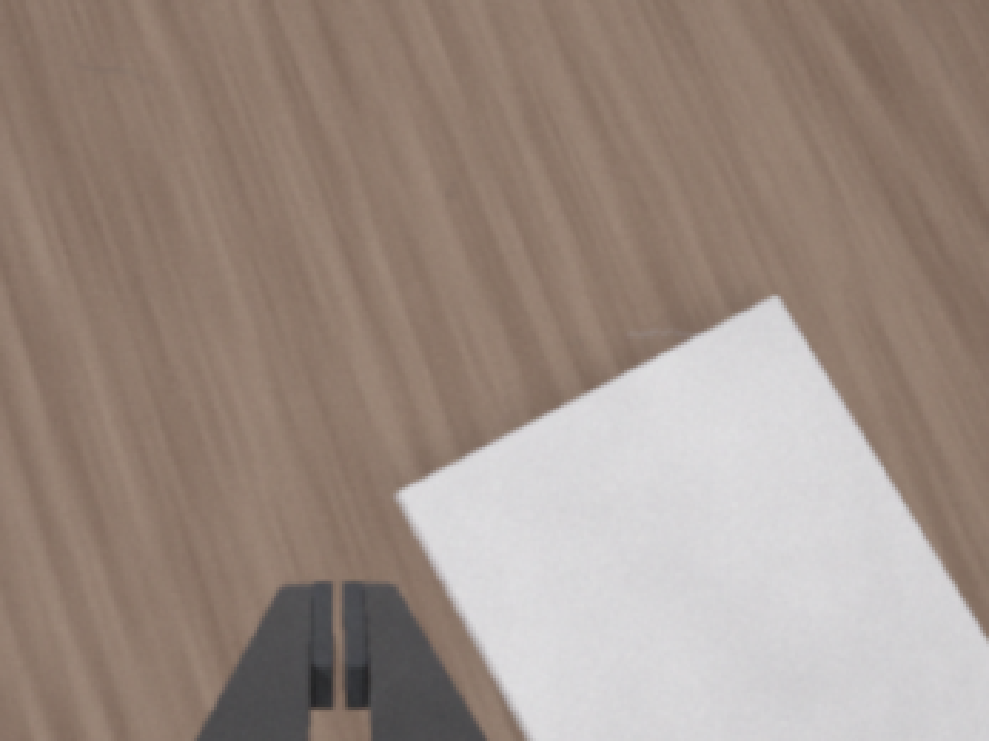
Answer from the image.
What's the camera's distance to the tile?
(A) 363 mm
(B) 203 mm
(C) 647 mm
B
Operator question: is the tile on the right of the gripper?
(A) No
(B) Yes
B
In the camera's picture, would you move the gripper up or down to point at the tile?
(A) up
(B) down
B
